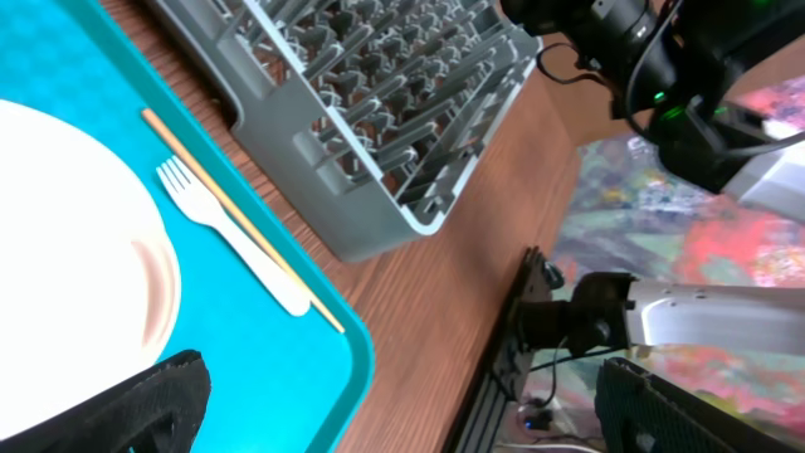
[request] Estimate the left/right move needed to align the gripper with the white fork at pixel column 194, row 199.
[reply] Left 6.2 inches.
[request] Tell me how much farther the gripper must advance to line up with the white fork at pixel column 194, row 199.
[reply] 8.4 inches.
